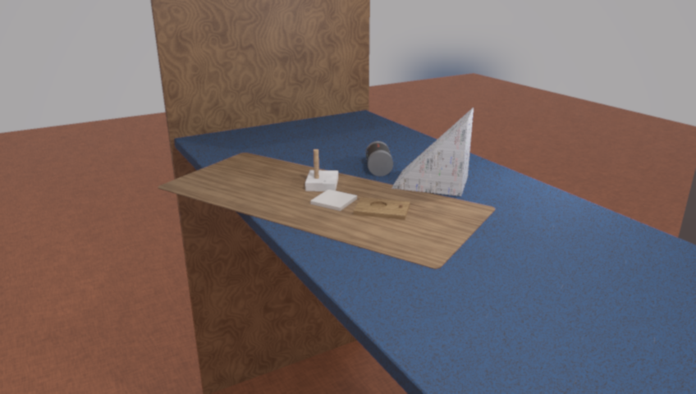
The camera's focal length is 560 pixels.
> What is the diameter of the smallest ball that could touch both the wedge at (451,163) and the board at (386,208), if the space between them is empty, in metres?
~0.080 meters
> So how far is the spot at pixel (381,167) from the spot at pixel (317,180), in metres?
~0.163 meters
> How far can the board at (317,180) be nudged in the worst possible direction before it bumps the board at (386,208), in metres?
~0.075 meters
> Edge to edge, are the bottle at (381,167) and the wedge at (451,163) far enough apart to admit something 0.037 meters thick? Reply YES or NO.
NO
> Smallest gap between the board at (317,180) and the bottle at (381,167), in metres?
~0.070 meters
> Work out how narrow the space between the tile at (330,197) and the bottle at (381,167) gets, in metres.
~0.130 meters
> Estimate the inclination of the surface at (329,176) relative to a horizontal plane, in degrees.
~1 degree
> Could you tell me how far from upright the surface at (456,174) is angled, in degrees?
~0 degrees
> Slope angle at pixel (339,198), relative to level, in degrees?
~0 degrees
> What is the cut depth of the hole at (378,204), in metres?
~0.005 meters
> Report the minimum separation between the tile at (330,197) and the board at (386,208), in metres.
~0.012 meters
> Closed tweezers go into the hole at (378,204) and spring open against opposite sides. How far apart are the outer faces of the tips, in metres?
~0.034 meters
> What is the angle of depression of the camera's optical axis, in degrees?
~23 degrees
